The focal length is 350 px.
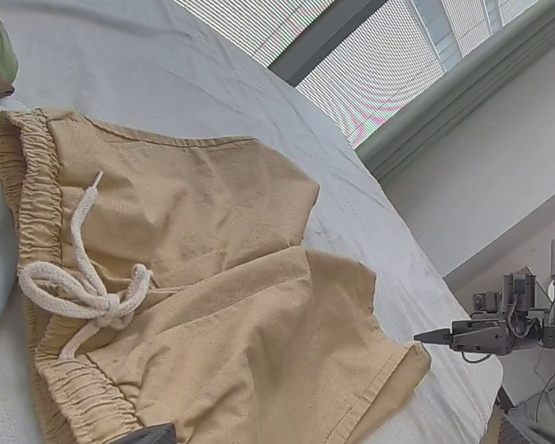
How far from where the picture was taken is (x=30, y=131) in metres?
0.200

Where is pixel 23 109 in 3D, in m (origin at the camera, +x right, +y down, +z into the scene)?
(-0.235, -0.105, 0.280)

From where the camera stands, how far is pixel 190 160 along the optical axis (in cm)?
42.6

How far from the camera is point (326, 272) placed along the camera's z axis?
40.9 centimetres

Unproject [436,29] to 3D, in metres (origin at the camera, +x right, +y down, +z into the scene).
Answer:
(0.802, -1.043, 1.591)

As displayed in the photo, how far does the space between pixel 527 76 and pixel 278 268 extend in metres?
2.460

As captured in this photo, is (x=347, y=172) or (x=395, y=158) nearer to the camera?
(x=347, y=172)

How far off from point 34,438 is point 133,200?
0.172m

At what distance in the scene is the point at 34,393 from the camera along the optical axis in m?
0.157

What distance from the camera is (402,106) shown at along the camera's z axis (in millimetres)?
1947

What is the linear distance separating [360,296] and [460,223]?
5.931ft

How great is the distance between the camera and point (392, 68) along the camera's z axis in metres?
1.720

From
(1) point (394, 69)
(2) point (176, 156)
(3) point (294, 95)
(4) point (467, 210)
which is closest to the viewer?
(2) point (176, 156)

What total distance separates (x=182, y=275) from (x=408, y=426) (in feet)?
1.125

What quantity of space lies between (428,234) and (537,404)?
1.451m

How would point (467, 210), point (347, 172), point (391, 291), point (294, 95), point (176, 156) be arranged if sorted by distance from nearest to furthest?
point (176, 156) < point (391, 291) < point (347, 172) < point (294, 95) < point (467, 210)

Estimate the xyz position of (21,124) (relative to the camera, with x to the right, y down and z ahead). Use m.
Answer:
(-0.166, -0.064, 0.197)

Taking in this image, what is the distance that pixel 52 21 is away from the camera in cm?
40.1

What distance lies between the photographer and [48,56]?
35.4 centimetres

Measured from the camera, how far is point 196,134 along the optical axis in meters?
0.501

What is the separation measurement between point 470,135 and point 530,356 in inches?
67.33

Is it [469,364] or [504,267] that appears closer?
[469,364]

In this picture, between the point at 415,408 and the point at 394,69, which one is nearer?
the point at 415,408
